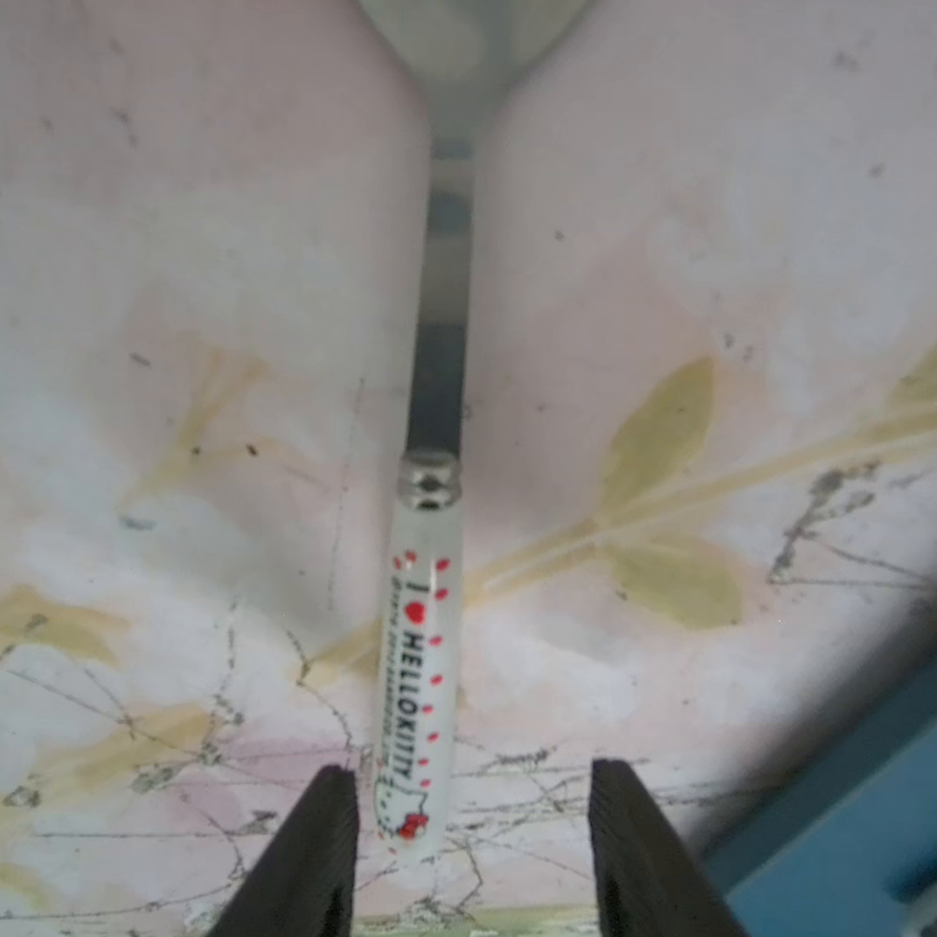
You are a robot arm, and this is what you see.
[request] how far should the hand go to the side and up or down to be in front of the matching white handle at pixel x=423, y=588
[reply] Left by 0.8 centimeters, up by 3.5 centimeters.
[request] Tell me how much farther the gripper must advance to line up with the matching white handle at pixel x=423, y=588.
[reply] 0.6 centimeters.
